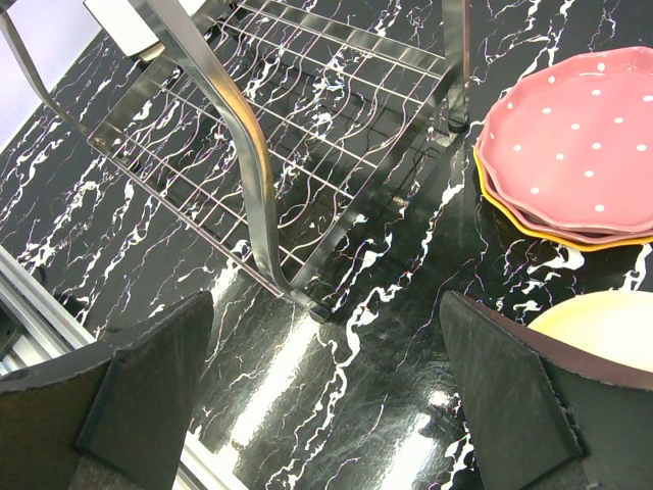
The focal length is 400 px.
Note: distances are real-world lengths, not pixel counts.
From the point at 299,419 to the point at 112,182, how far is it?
435 millimetres

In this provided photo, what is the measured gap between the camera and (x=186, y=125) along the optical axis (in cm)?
57.5

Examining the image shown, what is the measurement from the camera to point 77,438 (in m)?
0.069

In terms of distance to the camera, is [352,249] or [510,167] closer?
[510,167]

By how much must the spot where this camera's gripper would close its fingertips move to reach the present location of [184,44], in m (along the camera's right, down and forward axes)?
(-0.054, -0.097, 0.002)

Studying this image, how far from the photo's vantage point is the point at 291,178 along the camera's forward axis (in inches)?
19.22

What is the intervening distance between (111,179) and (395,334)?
18.48 inches

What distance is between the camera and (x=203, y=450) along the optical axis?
40.5cm

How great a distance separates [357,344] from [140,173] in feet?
1.316

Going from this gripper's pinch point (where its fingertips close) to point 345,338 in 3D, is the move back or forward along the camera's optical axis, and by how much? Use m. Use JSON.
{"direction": "forward", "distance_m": 0.253}

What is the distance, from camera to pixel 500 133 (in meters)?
0.388

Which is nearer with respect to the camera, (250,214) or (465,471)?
(250,214)

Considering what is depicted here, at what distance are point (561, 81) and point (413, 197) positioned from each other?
0.180m

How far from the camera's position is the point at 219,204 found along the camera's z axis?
50.5cm

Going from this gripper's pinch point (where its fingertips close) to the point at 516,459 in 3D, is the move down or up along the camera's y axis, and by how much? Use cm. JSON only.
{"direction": "down", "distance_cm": 2.8}

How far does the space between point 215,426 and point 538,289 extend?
13.57 inches

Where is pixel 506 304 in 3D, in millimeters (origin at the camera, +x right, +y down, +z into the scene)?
(163, 51, 368)

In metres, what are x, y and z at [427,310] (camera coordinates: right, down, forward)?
(0.093, 0.060, 0.388)

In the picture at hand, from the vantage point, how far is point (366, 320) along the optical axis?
0.402 meters

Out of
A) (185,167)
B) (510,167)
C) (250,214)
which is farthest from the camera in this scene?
(185,167)

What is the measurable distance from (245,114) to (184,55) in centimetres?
4.1

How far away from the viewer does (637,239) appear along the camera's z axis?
326 millimetres

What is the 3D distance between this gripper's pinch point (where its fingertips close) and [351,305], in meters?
0.266

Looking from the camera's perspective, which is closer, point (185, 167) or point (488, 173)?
point (488, 173)

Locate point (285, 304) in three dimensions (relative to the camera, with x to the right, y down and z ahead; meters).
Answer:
(-0.049, 0.060, 0.434)

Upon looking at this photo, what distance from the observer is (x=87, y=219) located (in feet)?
1.867

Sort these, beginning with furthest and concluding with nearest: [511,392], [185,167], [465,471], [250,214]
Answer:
[185,167] → [465,471] → [250,214] → [511,392]
